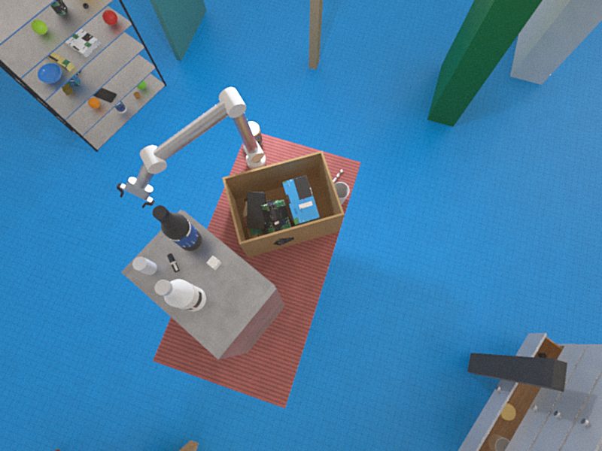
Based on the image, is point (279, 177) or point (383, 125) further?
point (383, 125)

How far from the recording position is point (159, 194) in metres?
2.598

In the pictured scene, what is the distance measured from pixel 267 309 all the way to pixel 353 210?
1572 millimetres

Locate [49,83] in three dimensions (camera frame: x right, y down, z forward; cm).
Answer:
(-140.4, -79.5, 213.8)

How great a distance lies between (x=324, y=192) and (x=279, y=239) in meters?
0.315

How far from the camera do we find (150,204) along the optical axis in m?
1.395

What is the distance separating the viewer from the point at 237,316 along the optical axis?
0.958 m

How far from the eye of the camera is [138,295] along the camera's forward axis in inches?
94.59

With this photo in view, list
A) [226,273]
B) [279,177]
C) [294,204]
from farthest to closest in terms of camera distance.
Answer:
[279,177]
[294,204]
[226,273]

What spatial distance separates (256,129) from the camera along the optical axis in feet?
5.149

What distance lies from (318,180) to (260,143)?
29.7cm

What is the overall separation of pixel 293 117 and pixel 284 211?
154.4 centimetres

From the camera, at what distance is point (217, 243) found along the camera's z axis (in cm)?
101.2

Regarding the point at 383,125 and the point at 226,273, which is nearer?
the point at 226,273

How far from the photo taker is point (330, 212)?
1.573 m

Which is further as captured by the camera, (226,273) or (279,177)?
(279,177)

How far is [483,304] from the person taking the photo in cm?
237.9

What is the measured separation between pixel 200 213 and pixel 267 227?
125.6 cm

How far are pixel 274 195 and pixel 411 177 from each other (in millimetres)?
1362

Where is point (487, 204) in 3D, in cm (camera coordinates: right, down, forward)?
(124.9, -14.4, 257.0)

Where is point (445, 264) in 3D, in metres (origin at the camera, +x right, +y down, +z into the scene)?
(0.922, 0.253, 2.452)

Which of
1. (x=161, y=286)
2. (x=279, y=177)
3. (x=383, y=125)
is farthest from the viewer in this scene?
(x=383, y=125)

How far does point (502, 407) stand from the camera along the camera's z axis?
1.904m
